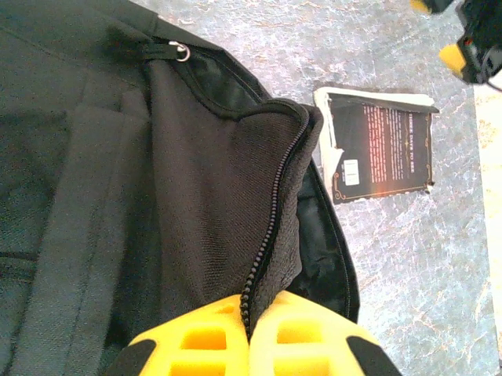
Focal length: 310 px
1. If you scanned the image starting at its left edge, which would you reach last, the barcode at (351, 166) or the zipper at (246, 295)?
The barcode.
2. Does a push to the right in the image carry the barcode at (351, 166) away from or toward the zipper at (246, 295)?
Away from.
